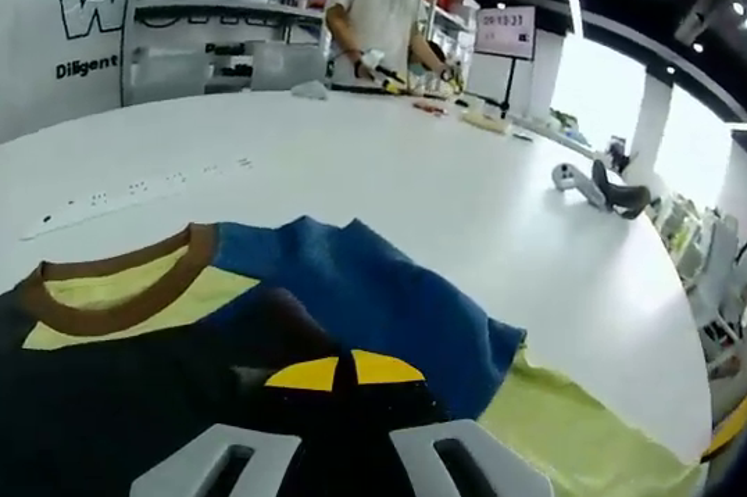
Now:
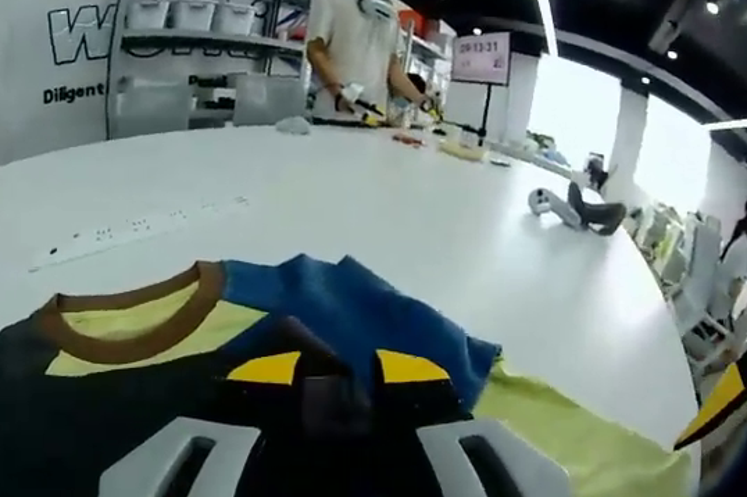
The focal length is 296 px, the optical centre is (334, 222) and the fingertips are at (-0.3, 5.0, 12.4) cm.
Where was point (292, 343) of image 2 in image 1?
[278, 319]
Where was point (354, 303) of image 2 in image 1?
[359, 272]
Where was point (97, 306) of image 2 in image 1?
[80, 273]
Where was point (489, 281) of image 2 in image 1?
[507, 258]
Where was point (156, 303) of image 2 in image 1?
[138, 269]
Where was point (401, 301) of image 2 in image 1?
[412, 271]
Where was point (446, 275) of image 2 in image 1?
[463, 248]
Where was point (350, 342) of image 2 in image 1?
[348, 314]
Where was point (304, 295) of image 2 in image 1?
[303, 262]
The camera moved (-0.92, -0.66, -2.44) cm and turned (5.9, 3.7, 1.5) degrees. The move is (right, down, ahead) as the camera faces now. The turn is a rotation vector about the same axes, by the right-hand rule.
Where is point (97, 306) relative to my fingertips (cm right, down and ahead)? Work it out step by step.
In image 1: (80, 273)
Lens distortion: too large to triangulate
Depth ≈ 14.4 cm
Right of the camera ≈ -15.8 cm
Down from the camera ≈ 5.6 cm
From the fingertips = (right, down, depth) - fingertips = (-15.8, 5.6, 14.4) - (-0.3, 5.0, 12.4) = (-15.5, 0.6, 2.0) cm
Is that point where the fingertips would close? no
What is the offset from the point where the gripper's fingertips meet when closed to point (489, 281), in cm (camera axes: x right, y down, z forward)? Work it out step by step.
In image 1: (507, 258)
Lens distortion: too large to triangulate
Depth ≈ 25.2 cm
Right of the camera ≈ 14.8 cm
Down from the camera ≈ 5.6 cm
From the fingertips = (right, down, depth) - fingertips = (14.8, 5.6, 25.2) - (-0.3, 5.0, 12.4) = (15.1, 0.6, 12.8) cm
Is that point where the fingertips would close? no
